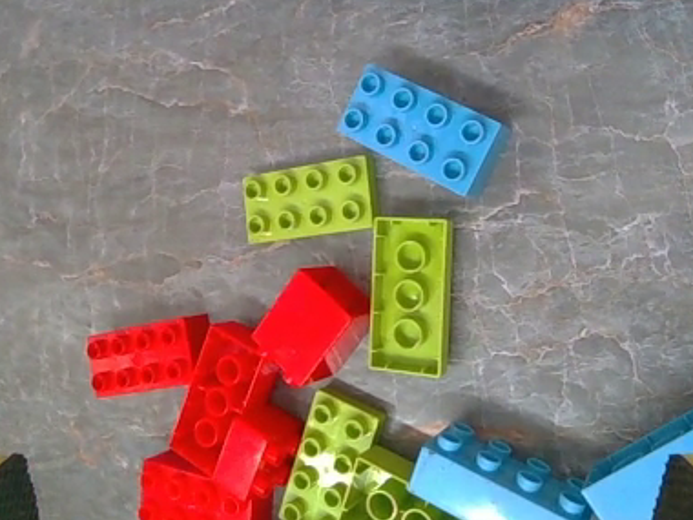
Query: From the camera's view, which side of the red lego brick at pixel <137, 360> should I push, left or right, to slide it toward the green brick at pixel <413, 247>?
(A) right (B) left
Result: (B)
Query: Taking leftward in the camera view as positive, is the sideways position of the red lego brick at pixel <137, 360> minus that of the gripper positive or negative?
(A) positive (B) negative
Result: (A)
